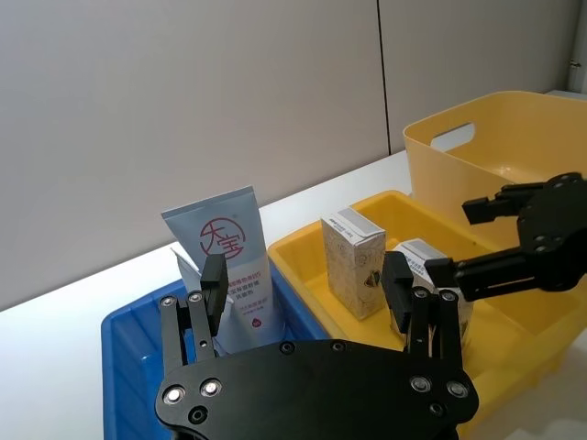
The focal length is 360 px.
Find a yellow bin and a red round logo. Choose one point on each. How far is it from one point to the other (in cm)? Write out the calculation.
Yellow bin: pixel (520, 332), depth ≈ 32.2 cm
Red round logo: pixel (221, 234), depth ≈ 26.2 cm
Difference across the image ≈ 27.3 cm
Depth difference = 32.2 − 26.2 = 6.0 cm
Straight-line distance = √(difference across the image² + depth difference²) = √(27.3² + 6.0²) = 28.0 cm
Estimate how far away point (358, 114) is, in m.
0.606
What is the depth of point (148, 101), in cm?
45.9
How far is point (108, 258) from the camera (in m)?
0.532
